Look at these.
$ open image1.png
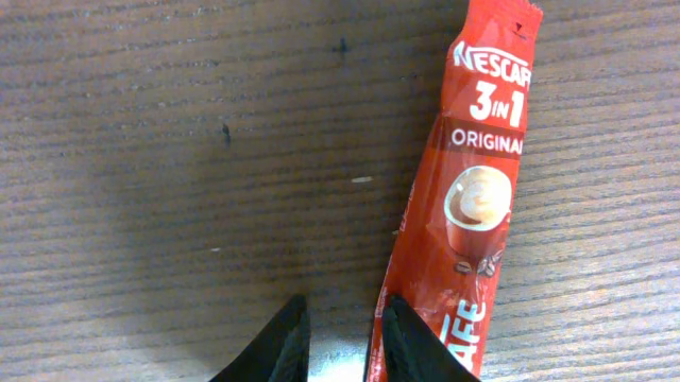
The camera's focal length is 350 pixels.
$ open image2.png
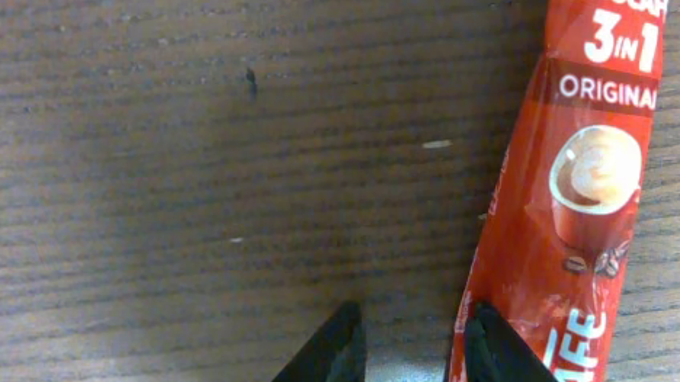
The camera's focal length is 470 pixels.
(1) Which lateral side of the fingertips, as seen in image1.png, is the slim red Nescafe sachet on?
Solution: right
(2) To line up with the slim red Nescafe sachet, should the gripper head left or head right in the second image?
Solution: right
